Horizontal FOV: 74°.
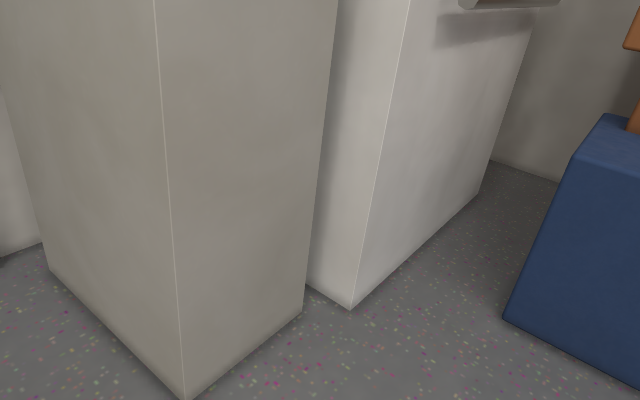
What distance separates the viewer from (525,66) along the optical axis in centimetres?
213.8

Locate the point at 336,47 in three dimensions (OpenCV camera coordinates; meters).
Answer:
(0.038, -0.350, 0.976)

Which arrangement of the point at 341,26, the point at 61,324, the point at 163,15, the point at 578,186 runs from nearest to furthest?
the point at 163,15
the point at 341,26
the point at 578,186
the point at 61,324

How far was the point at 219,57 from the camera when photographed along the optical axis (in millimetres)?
650

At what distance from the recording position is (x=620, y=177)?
0.970m

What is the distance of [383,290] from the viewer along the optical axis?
134.6 centimetres

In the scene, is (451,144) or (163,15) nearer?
(163,15)

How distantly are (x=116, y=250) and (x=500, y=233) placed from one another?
4.682ft

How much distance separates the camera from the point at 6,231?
1.271 m

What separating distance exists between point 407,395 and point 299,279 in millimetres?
388

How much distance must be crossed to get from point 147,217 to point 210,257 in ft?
0.458

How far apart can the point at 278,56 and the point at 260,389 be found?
2.438ft

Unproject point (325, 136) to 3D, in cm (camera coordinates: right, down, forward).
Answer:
(1.4, -16.2, 108.5)

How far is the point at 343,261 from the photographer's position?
1.196 m

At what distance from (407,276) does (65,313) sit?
1012 mm

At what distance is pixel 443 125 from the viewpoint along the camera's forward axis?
1268 millimetres

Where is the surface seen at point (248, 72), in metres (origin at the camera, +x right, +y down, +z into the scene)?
(-0.119, -0.213, 0.709)

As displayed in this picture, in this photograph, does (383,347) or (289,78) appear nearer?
(289,78)

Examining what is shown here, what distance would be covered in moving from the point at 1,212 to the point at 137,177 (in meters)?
0.810

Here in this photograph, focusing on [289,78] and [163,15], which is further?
[289,78]

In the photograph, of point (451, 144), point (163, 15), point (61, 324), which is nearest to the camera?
point (163, 15)

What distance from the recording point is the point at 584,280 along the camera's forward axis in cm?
109.5

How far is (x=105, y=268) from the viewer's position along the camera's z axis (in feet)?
3.168
